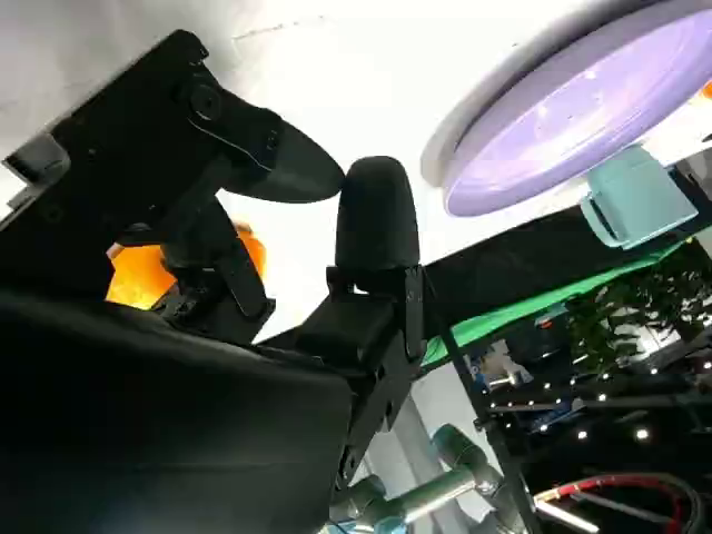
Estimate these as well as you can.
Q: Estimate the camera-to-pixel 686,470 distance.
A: About 393.5 cm
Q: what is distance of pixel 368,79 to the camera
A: About 19.4 cm
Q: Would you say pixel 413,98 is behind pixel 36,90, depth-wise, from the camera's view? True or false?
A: True
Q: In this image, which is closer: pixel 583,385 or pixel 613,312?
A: Pixel 613,312
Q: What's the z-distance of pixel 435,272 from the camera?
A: About 92.8 cm
